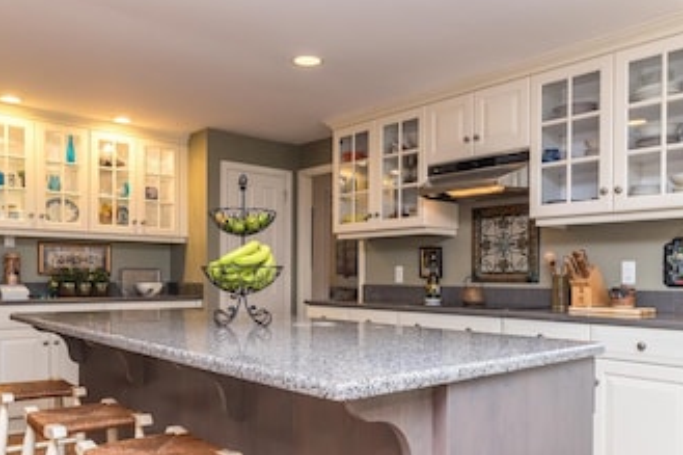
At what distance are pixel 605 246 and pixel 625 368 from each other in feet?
2.83

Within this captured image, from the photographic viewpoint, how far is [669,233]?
3150 mm

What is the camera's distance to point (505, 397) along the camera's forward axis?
137 cm

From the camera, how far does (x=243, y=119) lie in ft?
16.1

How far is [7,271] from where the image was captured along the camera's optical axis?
4655mm

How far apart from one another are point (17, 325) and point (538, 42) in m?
3.72

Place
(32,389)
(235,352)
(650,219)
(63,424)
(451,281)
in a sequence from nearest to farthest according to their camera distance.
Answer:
1. (235,352)
2. (63,424)
3. (32,389)
4. (650,219)
5. (451,281)

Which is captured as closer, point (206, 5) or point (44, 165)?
point (206, 5)

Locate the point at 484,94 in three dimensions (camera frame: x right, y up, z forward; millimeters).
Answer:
(846, 779, 3722)

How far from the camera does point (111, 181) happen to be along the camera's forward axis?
5.01 metres

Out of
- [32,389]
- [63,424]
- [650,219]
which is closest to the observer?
[63,424]

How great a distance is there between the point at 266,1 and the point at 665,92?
1.88 meters

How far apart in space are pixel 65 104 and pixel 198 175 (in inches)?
46.5

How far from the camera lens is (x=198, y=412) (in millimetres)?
2071

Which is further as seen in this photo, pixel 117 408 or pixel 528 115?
pixel 528 115

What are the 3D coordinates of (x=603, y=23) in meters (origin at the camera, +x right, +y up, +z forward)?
(1.23, 0.95, 2.97)

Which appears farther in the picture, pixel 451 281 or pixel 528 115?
pixel 451 281

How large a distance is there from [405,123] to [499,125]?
0.77 meters

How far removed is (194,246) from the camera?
17.4 feet

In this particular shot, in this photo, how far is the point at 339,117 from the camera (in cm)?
472

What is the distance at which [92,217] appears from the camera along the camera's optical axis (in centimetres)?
488

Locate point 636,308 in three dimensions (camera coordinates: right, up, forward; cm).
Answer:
(148, -41, 312)

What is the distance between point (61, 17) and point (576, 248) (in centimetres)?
290
